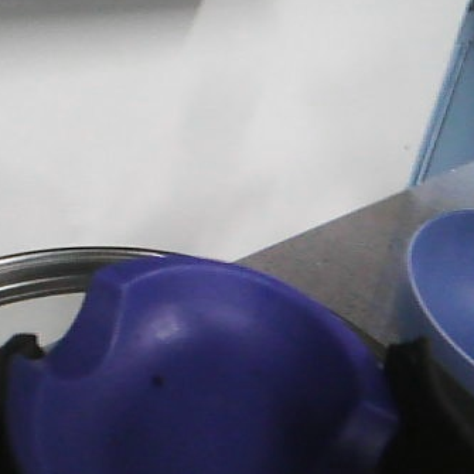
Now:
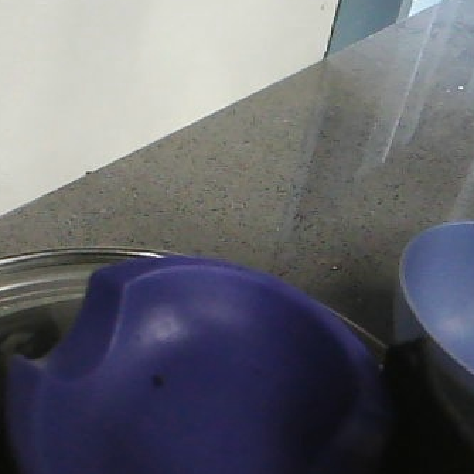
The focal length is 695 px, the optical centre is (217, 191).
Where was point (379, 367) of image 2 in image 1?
on the gripper
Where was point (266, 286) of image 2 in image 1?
moved
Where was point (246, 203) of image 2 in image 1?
hidden
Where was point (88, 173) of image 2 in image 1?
hidden
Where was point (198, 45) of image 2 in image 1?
[292, 179]
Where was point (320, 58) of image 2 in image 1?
[404, 189]
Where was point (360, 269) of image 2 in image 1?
hidden
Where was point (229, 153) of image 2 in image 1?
[311, 269]
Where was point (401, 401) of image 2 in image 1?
on the gripper
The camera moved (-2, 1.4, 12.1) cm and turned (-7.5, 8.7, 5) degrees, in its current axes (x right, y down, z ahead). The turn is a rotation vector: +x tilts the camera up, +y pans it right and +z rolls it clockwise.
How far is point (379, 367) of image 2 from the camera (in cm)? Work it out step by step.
In image 1: it moves with the camera, so can't triangulate
Depth: about 11.7 cm
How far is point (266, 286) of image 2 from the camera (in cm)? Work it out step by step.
In image 1: it moved, so can't triangulate
Depth: about 12.8 cm
